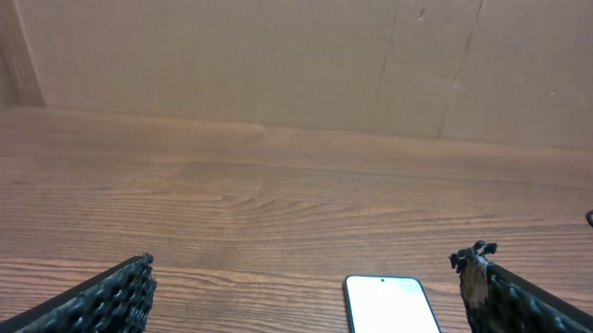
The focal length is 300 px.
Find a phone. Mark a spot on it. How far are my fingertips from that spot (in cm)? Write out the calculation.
Where the fingertips would meet: at (294, 273), depth ≈ 9.5 cm
Phone: at (387, 303), depth ≈ 27.0 cm
Forward = object depth − fingertip depth = 27.0 − 9.5 = 17.5 cm
Right of the fingertips ≈ 8.3 cm
Down from the fingertips ≈ 9.0 cm
Distance = √(forward² + right² + down²) = √(17.5² + 8.3² + 9.0²) = 21.4 cm
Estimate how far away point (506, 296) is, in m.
0.074
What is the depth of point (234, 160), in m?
0.484
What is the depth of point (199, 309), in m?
0.260
